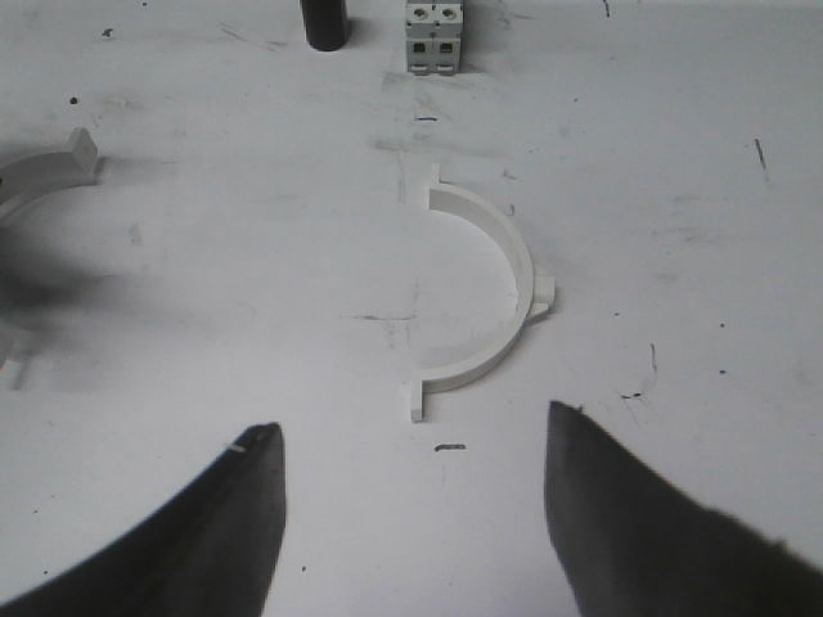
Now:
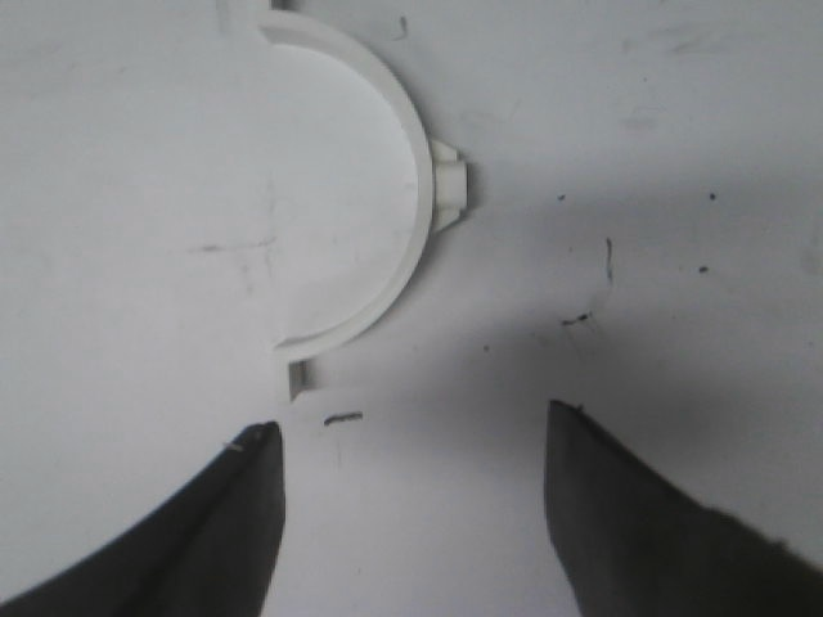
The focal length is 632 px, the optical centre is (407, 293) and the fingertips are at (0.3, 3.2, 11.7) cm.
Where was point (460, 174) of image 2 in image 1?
[551, 280]
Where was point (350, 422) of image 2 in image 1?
[455, 450]
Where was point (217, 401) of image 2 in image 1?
[356, 421]
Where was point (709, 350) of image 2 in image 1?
[735, 431]
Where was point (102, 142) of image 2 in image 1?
[309, 247]
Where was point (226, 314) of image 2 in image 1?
[373, 360]
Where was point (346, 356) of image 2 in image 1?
[458, 401]
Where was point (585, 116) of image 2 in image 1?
[630, 268]
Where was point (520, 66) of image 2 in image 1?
[587, 236]
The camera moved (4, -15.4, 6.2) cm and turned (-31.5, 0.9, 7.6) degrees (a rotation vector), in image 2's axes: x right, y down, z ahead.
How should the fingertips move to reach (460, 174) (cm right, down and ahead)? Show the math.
Same point in image 1: (551, 280)
Lens distortion: small
Without the rotation = (551, 280) rotated by (31.5, -0.9, -7.6) degrees = (538, -135)
Shift in y = -135 - 174 = -309 px
Pixels from centre = -135 - 293 = -428 px
Depth = (focal length * move down - pixels from centre * move ahead) / shift = (632 * (-15.4) - (-428) * 6.2) / (-309) = (-9732.8 - (-2653.6)) / (-309) = -7079.2 / (-309) = 22.9 cm
Right of the camera = (x - centre x) * depth / focal length = (460 - 407) * 22.9 / 632 = 1.9 cm
Down from the camera = (y - centre y) * depth / focal length = (174 - 293) * 22.9 / 632 = -4.3 cm
From the fingertips = (right, down, depth) - fingertips = (1.9, -4.3, 22.9) - (0.3, 3.2, 11.7) = (1.6, -7.5, 11.2) cm
Between the fingers? no
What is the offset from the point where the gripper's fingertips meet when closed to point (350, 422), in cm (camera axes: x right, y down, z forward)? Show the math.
Same point in image 1: (455, 450)
Lens distortion: small
Without the rotation = (455, 450) rotated by (31.5, -0.9, -7.6) degrees = (442, 87)
Shift in y = 87 - 422 = -335 px
Pixels from centre = 87 - 293 = -206 px
Depth = (focal length * move down - pixels from centre * move ahead) / shift = (632 * (-15.4) - (-206) * 6.2) / (-335) = (-9732.8 - (-1277.2)) / (-335) = -8455.6 / (-335) = 25.2 cm
Right of the camera = (x - centre x) * depth / focal length = (350 - 407) * 25.2 / 632 = -2.3 cm
Down from the camera = (y - centre y) * depth / focal length = (422 - 293) * 25.2 / 632 = 5.1 cm
From the fingertips = (right, down, depth) - fingertips = (-2.3, 5.1, 25.2) - (0.3, 3.2, 11.7) = (-2.6, 1.9, 13.5) cm
Between the fingers? no
